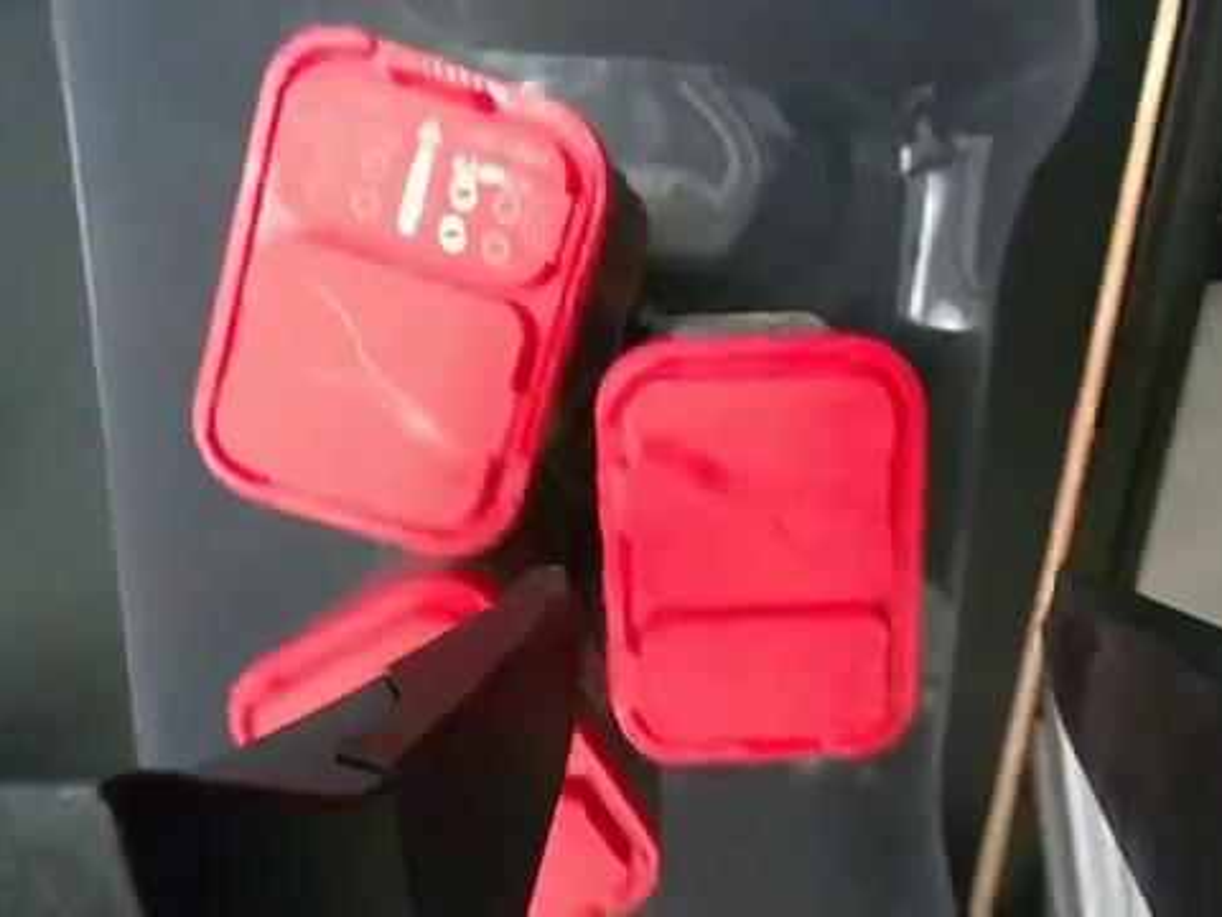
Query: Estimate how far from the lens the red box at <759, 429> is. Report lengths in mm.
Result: 120
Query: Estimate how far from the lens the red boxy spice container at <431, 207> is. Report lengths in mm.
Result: 116
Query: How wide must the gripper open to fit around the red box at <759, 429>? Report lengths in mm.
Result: 47
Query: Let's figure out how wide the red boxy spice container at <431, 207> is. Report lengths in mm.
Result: 50
